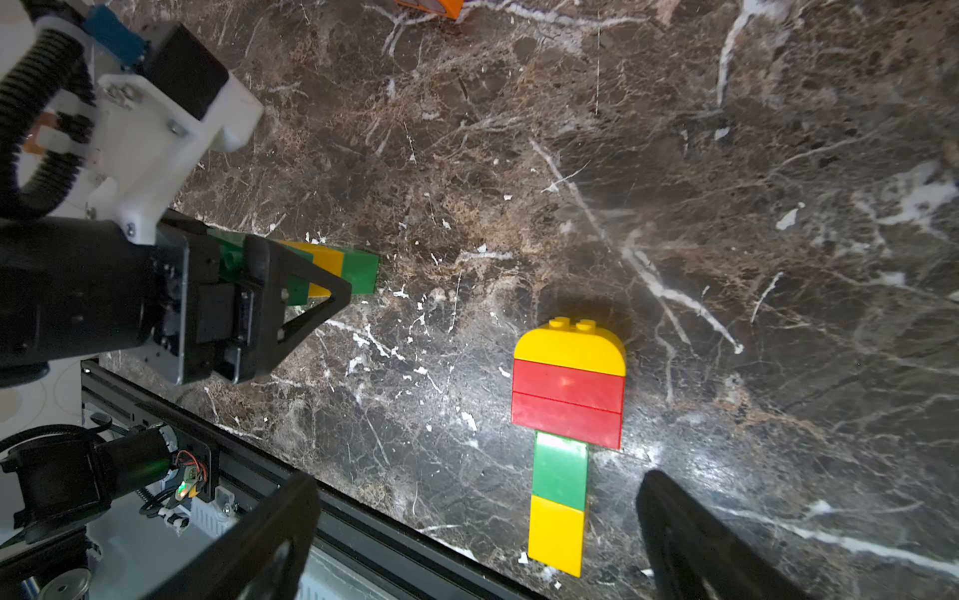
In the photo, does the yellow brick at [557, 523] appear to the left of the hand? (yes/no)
no
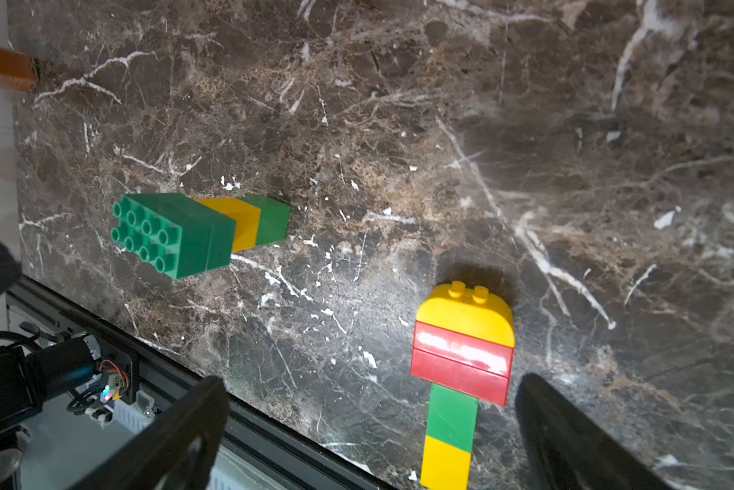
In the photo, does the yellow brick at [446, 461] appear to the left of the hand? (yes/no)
no
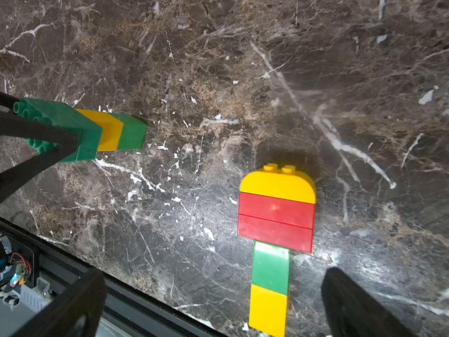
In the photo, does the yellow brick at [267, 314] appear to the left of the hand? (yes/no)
no
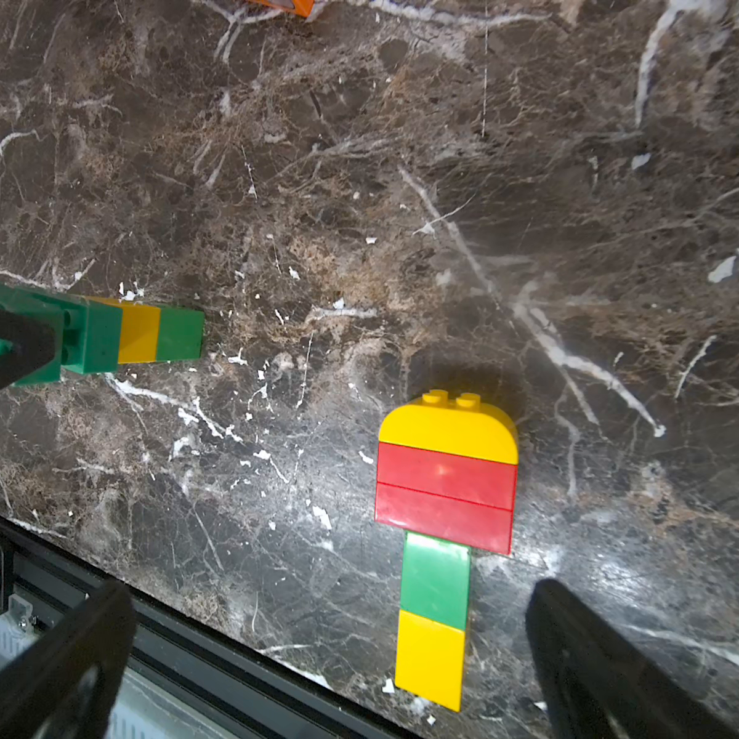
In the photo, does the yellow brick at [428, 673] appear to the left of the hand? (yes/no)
no
